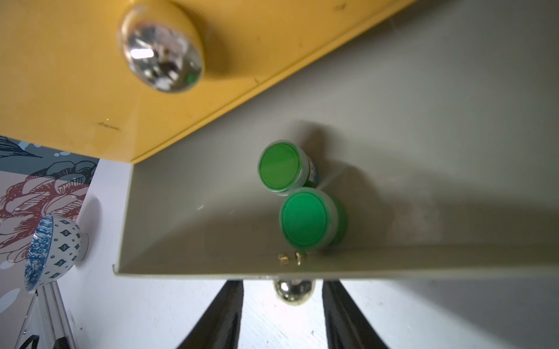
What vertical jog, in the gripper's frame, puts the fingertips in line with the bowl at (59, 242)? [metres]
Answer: 0.154m down.
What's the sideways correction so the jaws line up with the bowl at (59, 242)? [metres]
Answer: 0.367m left.
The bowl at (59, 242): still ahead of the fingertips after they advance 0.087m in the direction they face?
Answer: Yes.
